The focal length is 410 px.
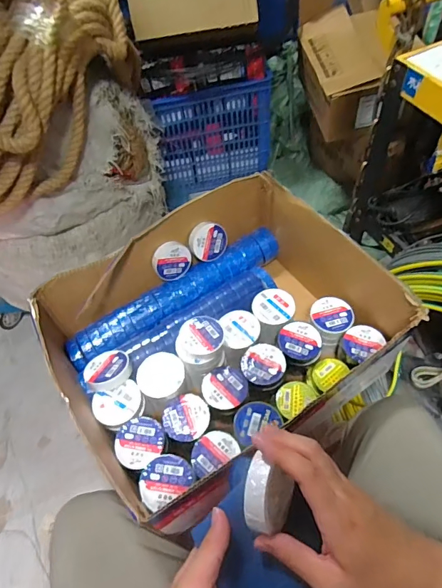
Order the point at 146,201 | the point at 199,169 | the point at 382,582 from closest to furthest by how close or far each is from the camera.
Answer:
the point at 382,582 < the point at 146,201 < the point at 199,169

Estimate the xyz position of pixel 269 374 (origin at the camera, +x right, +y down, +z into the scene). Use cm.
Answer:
(7.2, 11.9, 60.6)

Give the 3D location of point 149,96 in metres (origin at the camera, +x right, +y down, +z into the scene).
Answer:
(-0.220, -0.608, 1.266)

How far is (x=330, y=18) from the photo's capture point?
1.130m

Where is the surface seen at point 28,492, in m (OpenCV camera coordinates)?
(-0.485, 0.501, 1.040)

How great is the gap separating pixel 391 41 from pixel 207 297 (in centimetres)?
52.0

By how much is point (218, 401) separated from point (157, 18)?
1.038 meters

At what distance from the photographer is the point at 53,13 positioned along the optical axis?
0.655 metres

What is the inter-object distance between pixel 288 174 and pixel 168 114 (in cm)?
47.3

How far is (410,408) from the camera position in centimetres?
55.8

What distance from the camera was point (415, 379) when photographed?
3.257 ft

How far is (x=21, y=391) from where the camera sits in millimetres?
1182

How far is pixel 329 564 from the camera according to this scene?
31.0 centimetres

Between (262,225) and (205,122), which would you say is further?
(205,122)

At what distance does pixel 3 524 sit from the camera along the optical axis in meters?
1.002

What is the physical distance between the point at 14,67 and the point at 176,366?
53.6 cm

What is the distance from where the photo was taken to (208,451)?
1.835 feet

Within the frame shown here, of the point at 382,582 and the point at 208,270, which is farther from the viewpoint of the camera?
the point at 208,270

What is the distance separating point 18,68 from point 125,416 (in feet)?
1.860

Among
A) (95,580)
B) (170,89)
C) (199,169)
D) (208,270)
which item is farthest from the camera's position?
(199,169)

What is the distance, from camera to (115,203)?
972 millimetres

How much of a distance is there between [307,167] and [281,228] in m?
0.876

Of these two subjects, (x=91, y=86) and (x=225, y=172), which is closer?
(x=91, y=86)
